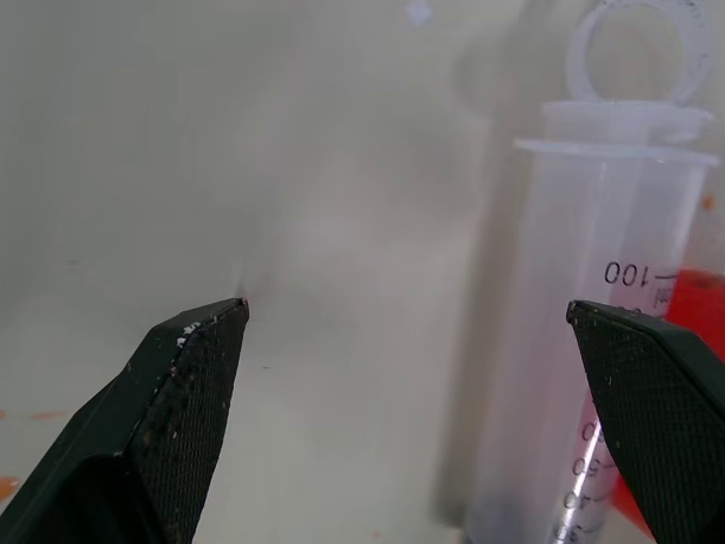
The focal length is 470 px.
range to the surface at (528, 217)	4.9 inches
estimated depth of the surface at (204, 361)	3.0 inches
the surface at (375, 206) depth (from camera)	4.4 inches
